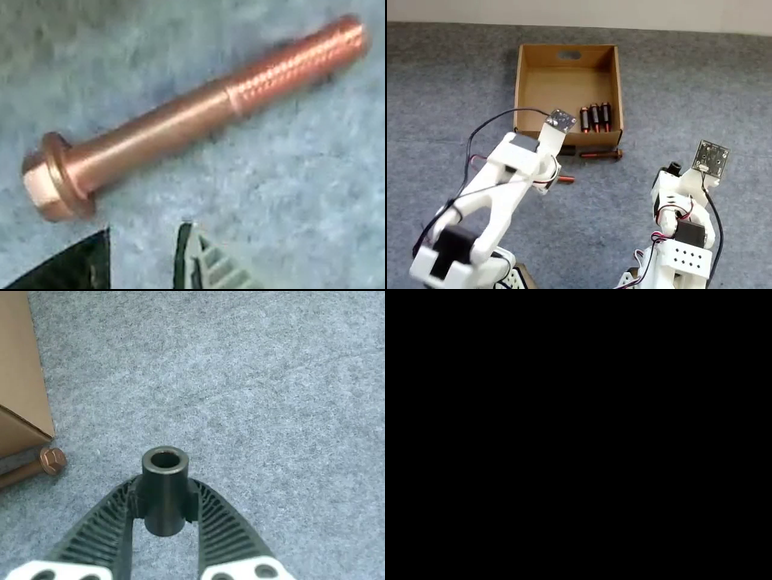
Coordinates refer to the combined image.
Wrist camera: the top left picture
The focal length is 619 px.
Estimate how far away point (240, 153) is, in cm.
13.7
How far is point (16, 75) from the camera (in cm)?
13.3
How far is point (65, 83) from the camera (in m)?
0.133
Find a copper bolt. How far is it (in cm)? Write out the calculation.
Pixel: (182, 121)
Edges: (30, 198), (328, 23)
Span in pixels = √((328 - 30)² + (198 - 23)²) = 346 px
Physical span ≈ 7.1 cm
Depth = focal length × physical span / span in pixels = 619 × 7.1 / 346 = 12.7 cm
